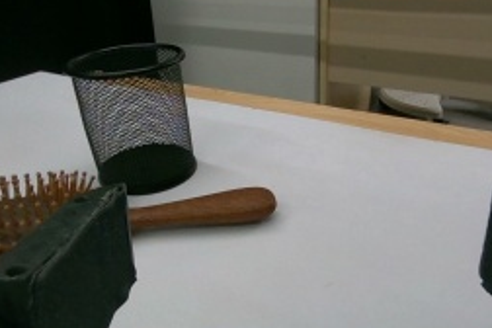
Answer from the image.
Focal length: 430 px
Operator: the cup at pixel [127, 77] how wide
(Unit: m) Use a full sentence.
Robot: The real-world width of the cup at pixel [127, 77] is close to 0.075 m.
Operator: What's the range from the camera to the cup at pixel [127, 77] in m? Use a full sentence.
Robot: The depth of the cup at pixel [127, 77] is 0.289 m.
